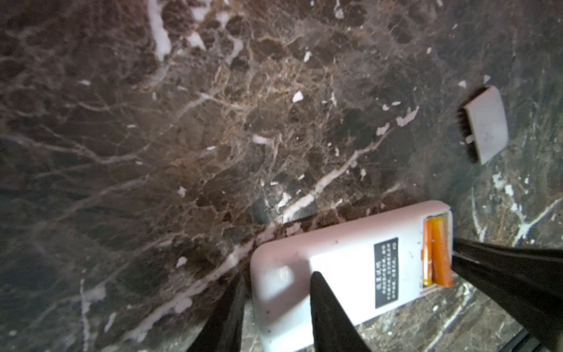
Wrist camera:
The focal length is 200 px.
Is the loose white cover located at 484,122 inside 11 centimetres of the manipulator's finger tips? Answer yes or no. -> No
